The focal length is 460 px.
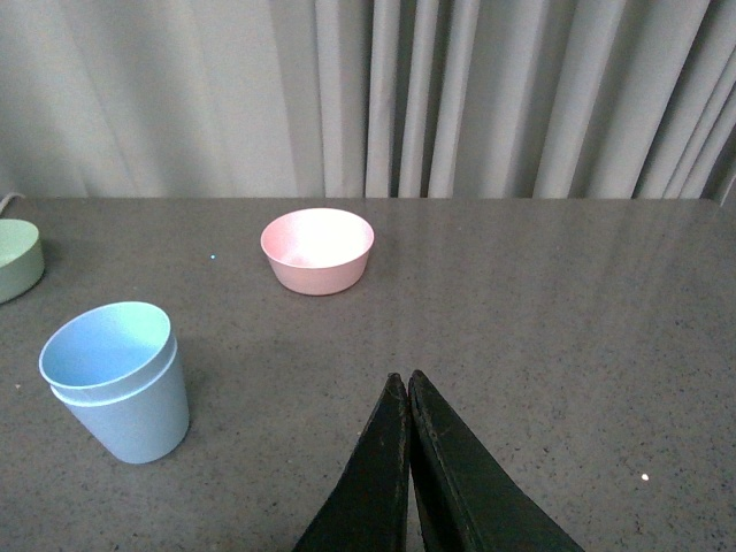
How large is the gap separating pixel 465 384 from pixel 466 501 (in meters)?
0.33

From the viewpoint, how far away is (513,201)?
66.7 cm

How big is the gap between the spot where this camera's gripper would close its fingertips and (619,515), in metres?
0.28

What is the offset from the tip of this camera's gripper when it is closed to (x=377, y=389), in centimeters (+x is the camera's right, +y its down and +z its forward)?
(0.0, 6.6, 27.6)

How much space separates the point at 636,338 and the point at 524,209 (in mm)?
270

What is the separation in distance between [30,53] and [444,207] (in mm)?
558

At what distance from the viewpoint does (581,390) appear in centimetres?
37.7

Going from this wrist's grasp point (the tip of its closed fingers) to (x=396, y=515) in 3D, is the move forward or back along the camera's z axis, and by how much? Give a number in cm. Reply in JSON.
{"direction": "back", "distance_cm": 3.9}

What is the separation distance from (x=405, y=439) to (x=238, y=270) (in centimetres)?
46.8

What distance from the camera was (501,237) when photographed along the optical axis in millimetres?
581

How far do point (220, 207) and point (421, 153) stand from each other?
0.953ft

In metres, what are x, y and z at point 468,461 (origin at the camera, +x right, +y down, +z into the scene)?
(0.016, 0.028, 0.071)

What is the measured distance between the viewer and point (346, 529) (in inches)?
2.32

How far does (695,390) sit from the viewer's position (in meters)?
0.38

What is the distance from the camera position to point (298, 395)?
37.1 centimetres

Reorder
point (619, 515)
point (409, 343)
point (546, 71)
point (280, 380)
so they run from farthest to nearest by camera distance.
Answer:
point (546, 71) > point (409, 343) > point (280, 380) > point (619, 515)

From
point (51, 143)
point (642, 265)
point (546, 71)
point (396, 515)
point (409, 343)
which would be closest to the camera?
point (396, 515)

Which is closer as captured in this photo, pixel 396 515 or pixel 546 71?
pixel 396 515

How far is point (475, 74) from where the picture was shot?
1.841ft

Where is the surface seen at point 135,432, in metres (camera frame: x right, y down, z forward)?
(-0.151, 0.098, 0.294)

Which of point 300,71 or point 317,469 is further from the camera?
point 300,71

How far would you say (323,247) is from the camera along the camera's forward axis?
53.9 cm

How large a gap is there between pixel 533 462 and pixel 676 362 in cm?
18.6

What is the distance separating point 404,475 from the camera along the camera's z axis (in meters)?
0.07

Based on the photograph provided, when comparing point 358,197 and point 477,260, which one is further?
point 358,197

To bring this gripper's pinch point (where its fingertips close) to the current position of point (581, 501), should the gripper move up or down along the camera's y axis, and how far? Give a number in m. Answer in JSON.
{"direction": "down", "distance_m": 0.123}

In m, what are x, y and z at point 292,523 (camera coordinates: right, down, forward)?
(-0.048, 0.153, 0.287)
